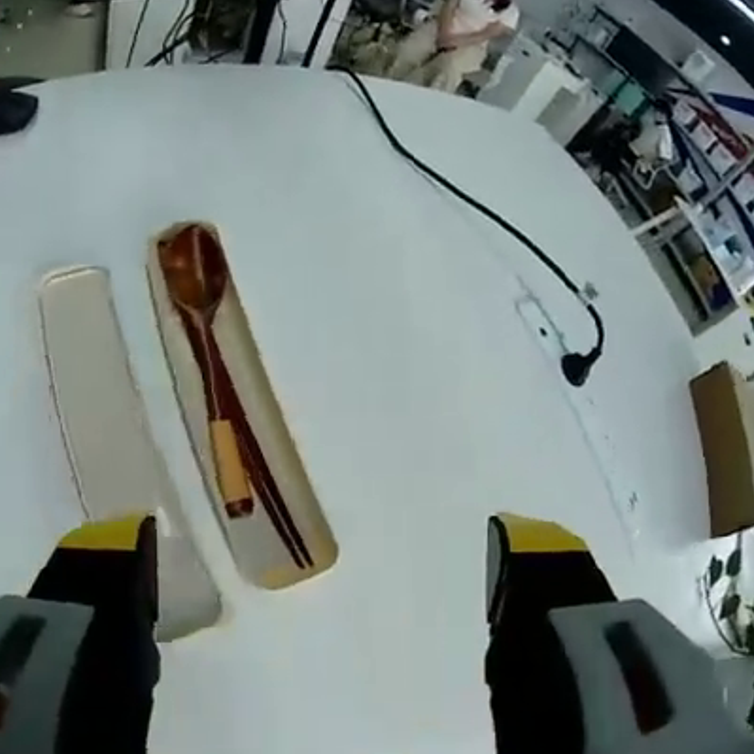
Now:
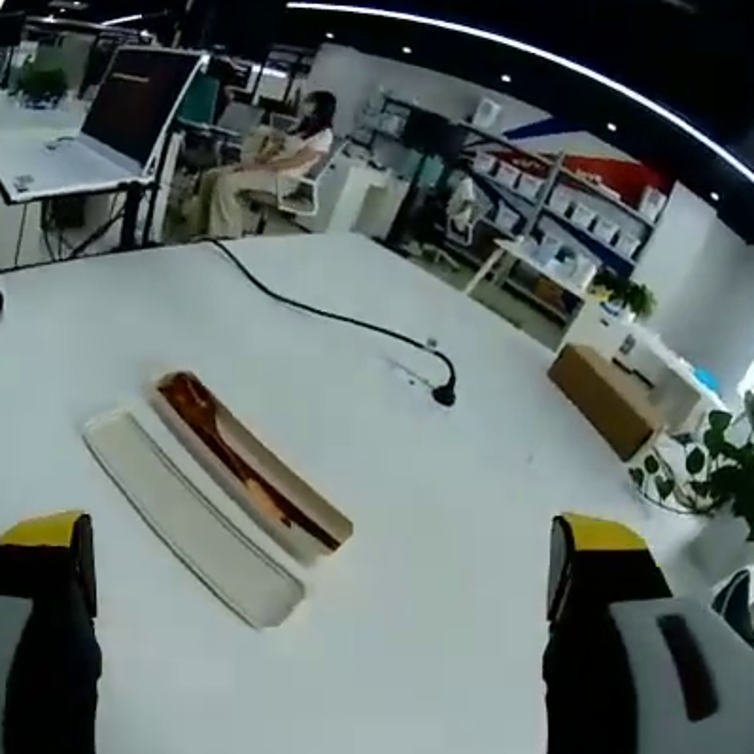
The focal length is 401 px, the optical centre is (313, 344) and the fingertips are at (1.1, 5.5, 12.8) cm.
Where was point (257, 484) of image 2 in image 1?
[232, 430]
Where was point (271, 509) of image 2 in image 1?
[233, 476]
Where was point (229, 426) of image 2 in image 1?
[234, 325]
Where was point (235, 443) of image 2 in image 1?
[233, 354]
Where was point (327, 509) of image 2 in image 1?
[312, 505]
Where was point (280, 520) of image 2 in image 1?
[238, 500]
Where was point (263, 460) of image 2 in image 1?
[258, 393]
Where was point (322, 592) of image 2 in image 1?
[251, 624]
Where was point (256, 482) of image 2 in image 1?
[231, 426]
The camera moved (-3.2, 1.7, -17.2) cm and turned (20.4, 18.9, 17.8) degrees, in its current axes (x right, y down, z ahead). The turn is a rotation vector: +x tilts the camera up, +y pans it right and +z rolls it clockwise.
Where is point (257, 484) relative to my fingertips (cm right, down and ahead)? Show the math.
In image 1: (232, 430)
Lens distortion: small
With the camera's turn undone = (232, 430) rotated by (-20.4, -18.9, -17.8) degrees = (118, 678)
Parallax in y = 678 − 484 = 194 px
Pixels from centre = 678 − 344 = 334 px
Depth = (focal length × move down − pixels from centre × move ahead) / parallax = (401 × 1.7 − 334 × (-17.2)) / 194 = (681.7 − (-5744.8)) / 194 = 6426.5 / 194 = 33.1 cm
Right of the camera ≈ -4.8 cm
Down from the camera ≈ 12.2 cm
Offset = (right, down, depth) − fingertips = (-4.8, 12.2, 33.1) − (1.1, 5.5, 12.8) = (-5.9, 6.7, 20.3) cm
Between the fingers? no
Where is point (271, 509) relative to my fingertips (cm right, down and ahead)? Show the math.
In image 1: (233, 476)
Lens distortion: small
With the camera's turn undone = (233, 476) rotated by (-20.4, -18.9, -17.8) degrees = (133, 750)
Parallax in y = 750 − 509 = 241 px
Pixels from centre = 750 − 344 = 406 px
Depth = (focal length × move down − pixels from centre × move ahead) / parallax = (401 × 1.7 − 406 × (-17.2)) / 241 = (681.7 − (-6983.2)) / 241 = 7664.9 / 241 = 31.8 cm
Right of the camera ≈ -3.6 cm
Down from the camera ≈ 14.0 cm
Offset = (right, down, depth) − fingertips = (-3.6, 14.0, 31.8) − (1.1, 5.5, 12.8) = (-4.7, 8.5, 19.0) cm
Between the fingers? no
